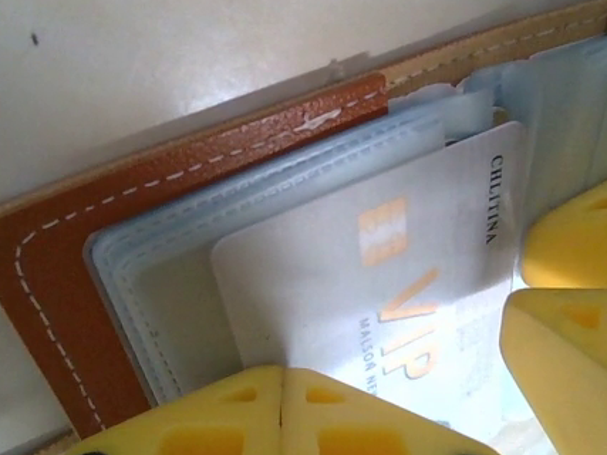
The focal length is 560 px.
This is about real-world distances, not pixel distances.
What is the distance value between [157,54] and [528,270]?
0.08m

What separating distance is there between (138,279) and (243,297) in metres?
0.02

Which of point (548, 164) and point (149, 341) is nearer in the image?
point (149, 341)

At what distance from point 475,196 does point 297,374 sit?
41mm

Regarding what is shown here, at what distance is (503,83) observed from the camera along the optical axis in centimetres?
8.8

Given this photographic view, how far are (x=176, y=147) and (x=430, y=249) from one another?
0.154 feet

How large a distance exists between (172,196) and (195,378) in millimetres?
30

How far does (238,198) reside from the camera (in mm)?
73

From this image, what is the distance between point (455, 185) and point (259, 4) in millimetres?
43

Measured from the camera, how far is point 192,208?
71 millimetres

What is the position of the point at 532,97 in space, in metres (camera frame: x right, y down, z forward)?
(0.037, -0.021, 0.090)

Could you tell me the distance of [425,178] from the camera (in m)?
0.09

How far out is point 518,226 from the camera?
10.4 cm

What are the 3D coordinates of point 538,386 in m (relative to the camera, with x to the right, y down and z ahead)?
(0.037, 0.025, 0.093)

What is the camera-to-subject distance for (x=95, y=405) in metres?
0.08

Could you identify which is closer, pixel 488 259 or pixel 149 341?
pixel 149 341

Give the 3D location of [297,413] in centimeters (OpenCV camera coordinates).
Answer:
(-0.1, 2.4, 7.5)

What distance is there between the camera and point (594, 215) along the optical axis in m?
0.10

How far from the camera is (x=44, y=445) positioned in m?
0.09

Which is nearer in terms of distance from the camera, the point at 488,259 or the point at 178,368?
the point at 178,368

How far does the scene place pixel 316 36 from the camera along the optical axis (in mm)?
73

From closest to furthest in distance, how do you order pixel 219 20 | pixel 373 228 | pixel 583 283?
pixel 219 20 → pixel 373 228 → pixel 583 283

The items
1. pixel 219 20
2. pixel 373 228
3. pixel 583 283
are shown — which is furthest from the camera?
pixel 583 283
